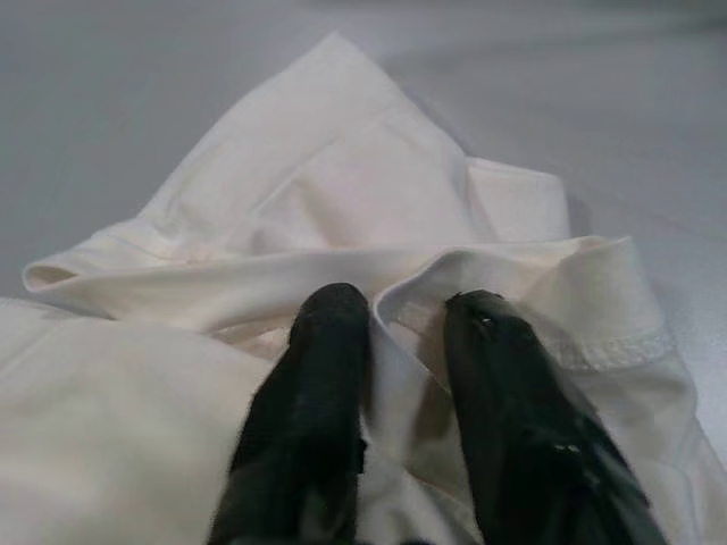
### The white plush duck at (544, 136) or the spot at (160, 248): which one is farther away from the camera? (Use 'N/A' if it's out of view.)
N/A

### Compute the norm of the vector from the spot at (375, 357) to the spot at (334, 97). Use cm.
10.9 centimetres

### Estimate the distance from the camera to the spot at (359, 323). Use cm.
8.2 centimetres

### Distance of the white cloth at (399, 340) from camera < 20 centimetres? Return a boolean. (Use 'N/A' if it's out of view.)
True

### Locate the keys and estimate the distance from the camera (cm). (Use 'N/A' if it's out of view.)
N/A

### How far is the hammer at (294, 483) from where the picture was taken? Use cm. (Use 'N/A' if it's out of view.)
N/A

